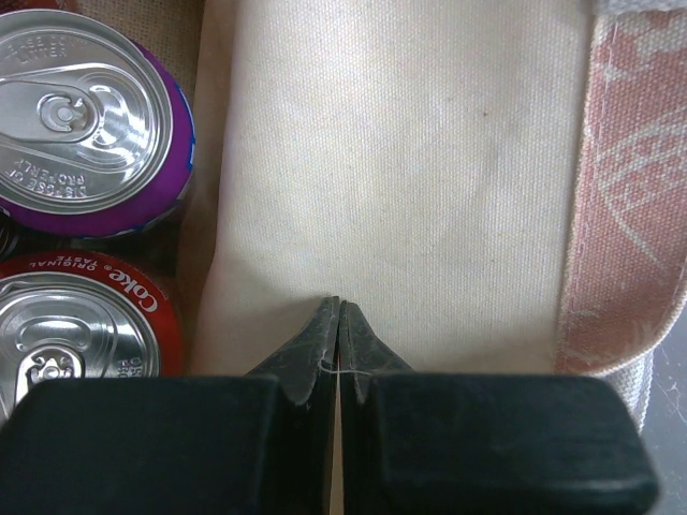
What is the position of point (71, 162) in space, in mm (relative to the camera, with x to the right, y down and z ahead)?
(-72, -26, 110)

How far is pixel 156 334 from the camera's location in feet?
0.396

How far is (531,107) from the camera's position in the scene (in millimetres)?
130

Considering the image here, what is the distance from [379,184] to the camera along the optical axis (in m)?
0.135

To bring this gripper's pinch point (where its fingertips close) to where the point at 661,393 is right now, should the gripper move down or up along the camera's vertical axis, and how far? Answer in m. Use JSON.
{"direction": "down", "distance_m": 0.101}

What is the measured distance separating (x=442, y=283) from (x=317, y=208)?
4.8cm

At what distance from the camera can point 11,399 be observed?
10.7 cm

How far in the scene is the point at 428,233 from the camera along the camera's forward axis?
0.450ft

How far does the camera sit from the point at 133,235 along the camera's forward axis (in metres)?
0.148

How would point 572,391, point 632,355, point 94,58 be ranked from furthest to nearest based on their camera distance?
point 632,355
point 94,58
point 572,391

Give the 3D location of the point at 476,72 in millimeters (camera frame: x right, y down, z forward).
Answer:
(41, -58, 129)

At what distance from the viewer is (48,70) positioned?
108mm

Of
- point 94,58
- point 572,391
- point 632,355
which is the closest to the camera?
point 572,391

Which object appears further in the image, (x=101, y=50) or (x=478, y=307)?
(x=478, y=307)

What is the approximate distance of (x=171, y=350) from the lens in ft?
0.414

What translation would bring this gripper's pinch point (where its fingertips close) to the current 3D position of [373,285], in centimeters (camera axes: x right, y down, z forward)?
(1.2, -0.8, -0.9)

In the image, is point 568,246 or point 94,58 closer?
point 94,58

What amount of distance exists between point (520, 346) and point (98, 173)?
0.140m

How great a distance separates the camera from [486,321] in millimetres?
140

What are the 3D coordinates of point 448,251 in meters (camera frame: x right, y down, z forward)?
(0.034, -0.003, 0.137)

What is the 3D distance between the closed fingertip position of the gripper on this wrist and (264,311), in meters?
0.026

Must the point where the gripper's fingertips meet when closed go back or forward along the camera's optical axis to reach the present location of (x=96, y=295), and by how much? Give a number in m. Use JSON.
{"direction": "back", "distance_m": 0.036}

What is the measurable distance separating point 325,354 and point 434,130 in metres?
0.081

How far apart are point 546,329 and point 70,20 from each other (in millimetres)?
168

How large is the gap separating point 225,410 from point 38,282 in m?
0.104

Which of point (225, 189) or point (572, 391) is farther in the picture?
point (225, 189)

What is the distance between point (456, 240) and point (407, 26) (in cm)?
6.8
